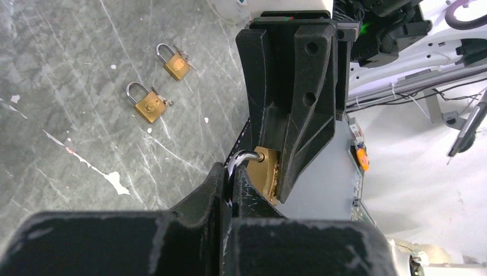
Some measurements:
> Looking at this photo, what's the depth of the brass padlock at pixel (151, 106)? Roughly is fine. Say it as you would aloud.
Three hundred forty-two millimetres.
> What's the span of the brass padlock at pixel (151, 106) along its longest direction? Roughly is fine. Say it as you would aloud.
Fifty-nine millimetres.
